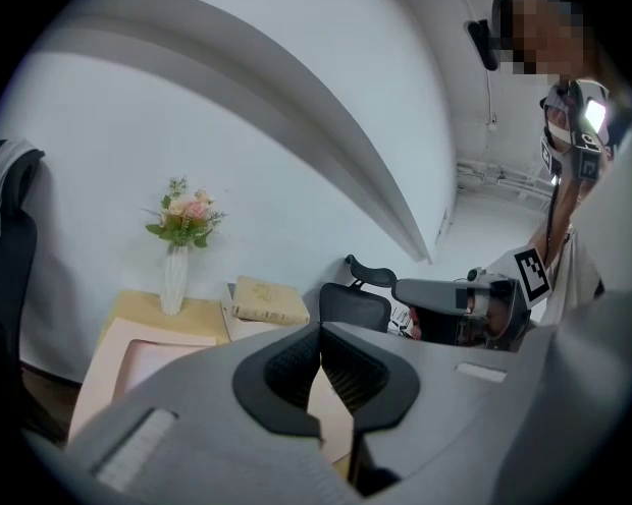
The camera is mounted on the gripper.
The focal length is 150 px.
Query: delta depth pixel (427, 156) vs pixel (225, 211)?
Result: 43.7 centimeters
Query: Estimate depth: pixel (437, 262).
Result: 266.7 centimeters
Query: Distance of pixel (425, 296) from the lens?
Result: 12.9 centimeters
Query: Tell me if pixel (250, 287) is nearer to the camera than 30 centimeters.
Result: no
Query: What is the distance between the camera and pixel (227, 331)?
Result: 40.1 centimeters
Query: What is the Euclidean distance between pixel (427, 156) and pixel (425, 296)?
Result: 128.2 centimeters
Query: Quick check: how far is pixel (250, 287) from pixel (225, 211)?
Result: 24.9 centimeters
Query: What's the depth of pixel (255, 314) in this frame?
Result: 38.1 centimeters
